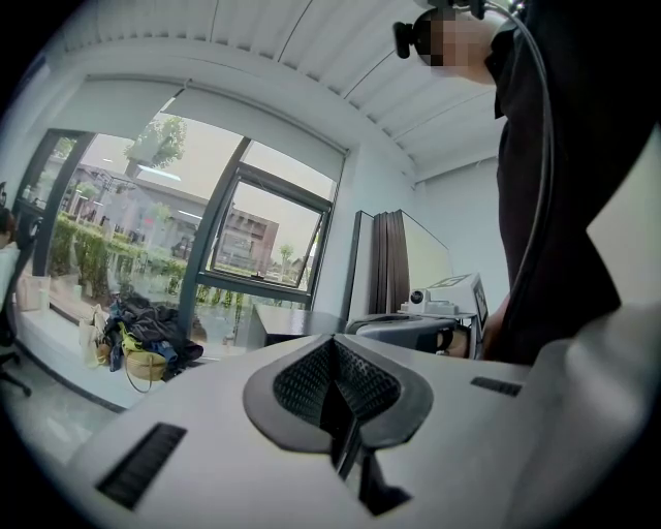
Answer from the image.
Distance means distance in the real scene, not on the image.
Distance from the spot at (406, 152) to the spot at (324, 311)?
~201.1 cm
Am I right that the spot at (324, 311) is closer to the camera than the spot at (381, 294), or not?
No
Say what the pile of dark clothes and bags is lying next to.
The large windows
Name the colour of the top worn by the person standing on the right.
The person's top is black.
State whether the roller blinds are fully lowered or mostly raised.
Mostly raised
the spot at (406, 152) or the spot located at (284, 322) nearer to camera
The spot located at (284, 322)
